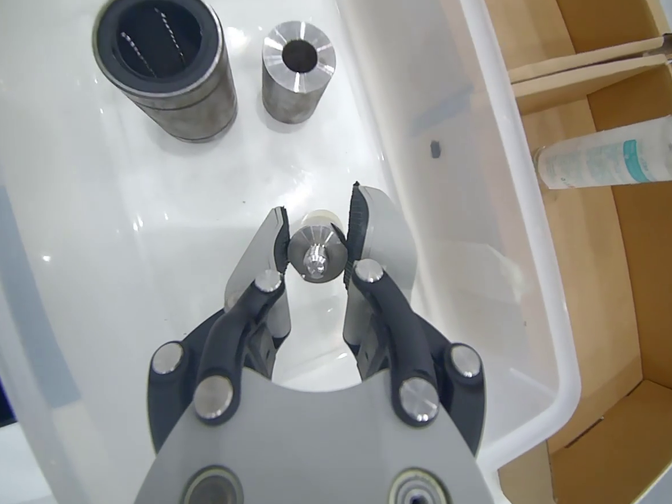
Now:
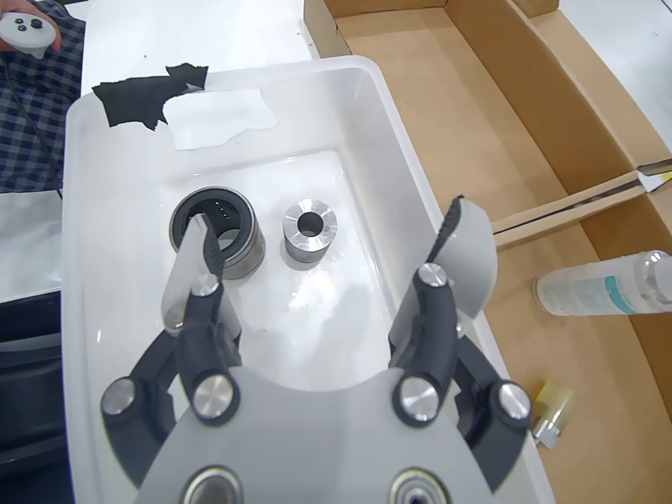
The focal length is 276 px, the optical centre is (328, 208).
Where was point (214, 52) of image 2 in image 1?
out of view
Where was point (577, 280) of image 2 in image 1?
[589, 147]
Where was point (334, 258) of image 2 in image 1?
[324, 118]
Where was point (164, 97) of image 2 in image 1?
out of view
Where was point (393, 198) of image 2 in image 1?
[409, 26]
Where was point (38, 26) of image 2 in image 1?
out of view
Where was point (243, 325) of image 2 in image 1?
[220, 195]
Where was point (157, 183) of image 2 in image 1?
[77, 13]
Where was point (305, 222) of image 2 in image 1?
[293, 53]
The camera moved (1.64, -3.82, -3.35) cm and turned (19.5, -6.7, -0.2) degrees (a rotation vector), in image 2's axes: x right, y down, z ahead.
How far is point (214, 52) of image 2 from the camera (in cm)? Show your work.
In image 1: out of view, so can't triangulate
Estimated depth ≈ 31.1 cm
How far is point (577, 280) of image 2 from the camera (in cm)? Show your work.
In image 1: (589, 147)
Lens distortion: too large to triangulate
Estimated depth ≈ 19.8 cm
